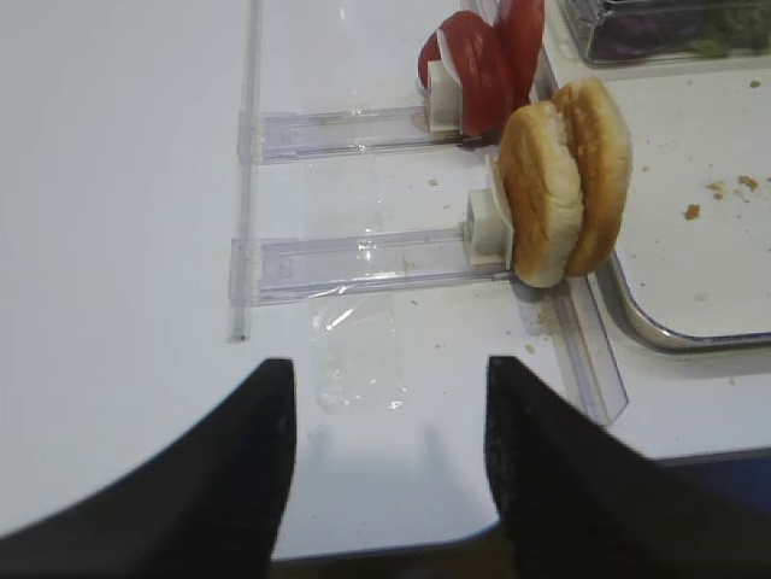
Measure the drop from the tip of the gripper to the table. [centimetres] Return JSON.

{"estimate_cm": 15.9}

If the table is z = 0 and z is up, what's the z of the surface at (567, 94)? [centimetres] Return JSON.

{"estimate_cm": 8.5}

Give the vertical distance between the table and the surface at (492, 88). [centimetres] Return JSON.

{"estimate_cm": 4.6}

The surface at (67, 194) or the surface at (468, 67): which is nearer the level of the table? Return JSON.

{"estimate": "surface at (67, 194)"}

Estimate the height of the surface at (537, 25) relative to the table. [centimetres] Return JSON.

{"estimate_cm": 7.2}

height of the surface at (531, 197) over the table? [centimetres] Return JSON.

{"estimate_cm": 6.7}

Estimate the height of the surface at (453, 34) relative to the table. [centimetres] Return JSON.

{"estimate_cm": 5.7}

